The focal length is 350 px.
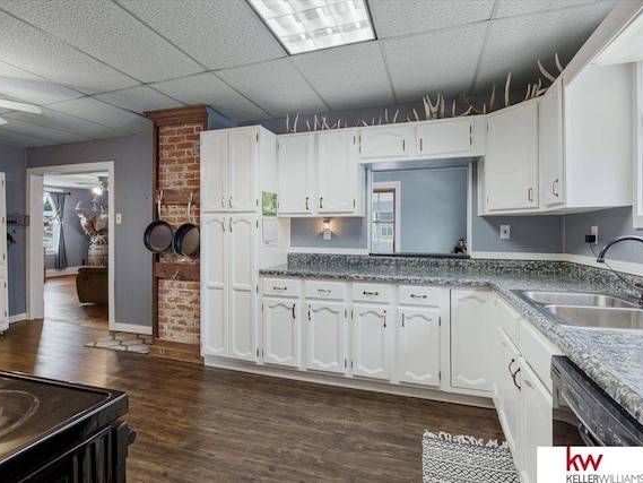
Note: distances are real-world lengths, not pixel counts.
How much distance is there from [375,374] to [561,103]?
7.13ft

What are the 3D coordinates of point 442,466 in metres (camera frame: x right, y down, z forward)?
(0.65, 1.21, 1.89)

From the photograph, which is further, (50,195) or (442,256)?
(50,195)

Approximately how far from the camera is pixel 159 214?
11.8 feet

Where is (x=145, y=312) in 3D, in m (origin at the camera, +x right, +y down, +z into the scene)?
(-2.20, 0.89, 4.28)

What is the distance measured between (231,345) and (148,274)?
5.95 feet

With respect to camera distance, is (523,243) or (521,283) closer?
(521,283)

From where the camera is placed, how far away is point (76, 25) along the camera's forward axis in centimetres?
200

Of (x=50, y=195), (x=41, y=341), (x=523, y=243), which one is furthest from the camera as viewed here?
(x=50, y=195)

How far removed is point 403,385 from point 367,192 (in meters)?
1.68

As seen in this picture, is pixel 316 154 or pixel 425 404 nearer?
pixel 425 404

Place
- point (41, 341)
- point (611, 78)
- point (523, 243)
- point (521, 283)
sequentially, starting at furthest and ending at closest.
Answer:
point (41, 341), point (523, 243), point (521, 283), point (611, 78)

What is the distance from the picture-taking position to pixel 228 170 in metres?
3.11

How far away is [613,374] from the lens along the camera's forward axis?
0.91 metres

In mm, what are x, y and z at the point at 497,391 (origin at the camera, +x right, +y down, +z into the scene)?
(1122, 959, 2242)

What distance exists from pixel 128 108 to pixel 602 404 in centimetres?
397

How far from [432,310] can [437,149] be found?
1273 millimetres

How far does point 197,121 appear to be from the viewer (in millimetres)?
3411

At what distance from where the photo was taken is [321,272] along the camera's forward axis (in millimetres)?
2899

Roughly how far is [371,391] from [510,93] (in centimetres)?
271

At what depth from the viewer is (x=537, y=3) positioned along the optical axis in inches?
73.3

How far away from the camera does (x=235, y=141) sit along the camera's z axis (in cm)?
309

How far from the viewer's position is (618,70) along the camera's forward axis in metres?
1.86
